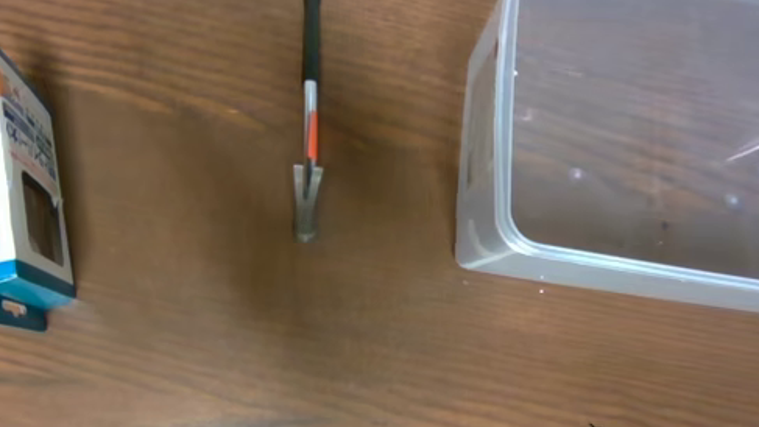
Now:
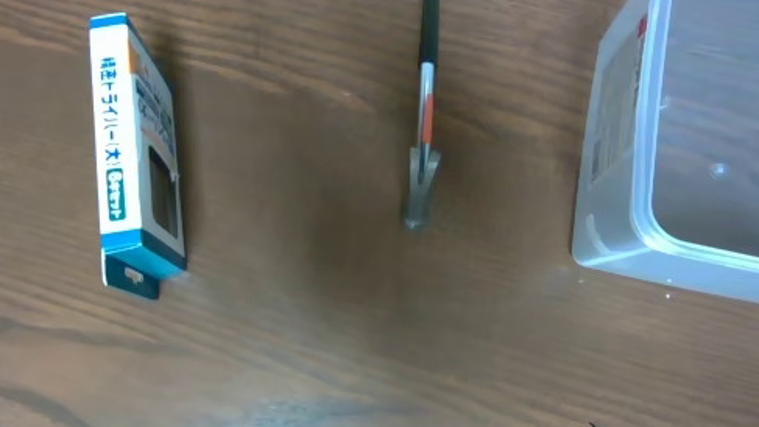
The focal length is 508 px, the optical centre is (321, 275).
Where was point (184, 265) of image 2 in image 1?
[73, 293]
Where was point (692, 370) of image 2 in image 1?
[566, 357]
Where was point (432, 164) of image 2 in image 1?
[316, 179]
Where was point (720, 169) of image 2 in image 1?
[577, 173]
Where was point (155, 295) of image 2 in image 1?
[41, 326]
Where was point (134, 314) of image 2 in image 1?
[20, 347]
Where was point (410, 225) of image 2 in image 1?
[303, 238]
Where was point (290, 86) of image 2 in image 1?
[176, 105]
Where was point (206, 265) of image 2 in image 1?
[97, 291]
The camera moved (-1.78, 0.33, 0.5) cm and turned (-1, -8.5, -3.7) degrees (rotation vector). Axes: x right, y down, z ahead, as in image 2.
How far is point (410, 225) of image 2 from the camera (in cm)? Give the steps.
Same point in image 1: (303, 238)
Lens distortion: small
Without the rotation = (303, 238) rotated by (1, 8.5, 3.7) degrees = (381, 230)
Disparity in x = 381 - 410 = -29 px
Pixels from centre = 381 - 321 = 60 px
Depth = (focal length * move right - pixels from centre * move ahead) / disparity = (508 * (-1.78) - 60 * 0.5) / (-29) = (-904.24 - 30) / (-29) = -934.24 / (-29) = 32.2 cm
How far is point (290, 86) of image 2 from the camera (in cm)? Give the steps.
Same point in image 1: (176, 105)
Lens distortion: small
Without the rotation = (176, 105) rotated by (1, 8.5, 3.7) degrees = (265, 94)
Disparity in x = 265 - 290 = -25 px
Pixels from centre = 265 - 321 = -56 px
Depth = (focal length * move right - pixels from centre * move ahead) / disparity = (508 * (-1.78) - (-56) * 0.5) / (-25) = (-904.24 - (-28)) / (-25) = -876.24 / (-25) = 35.0 cm
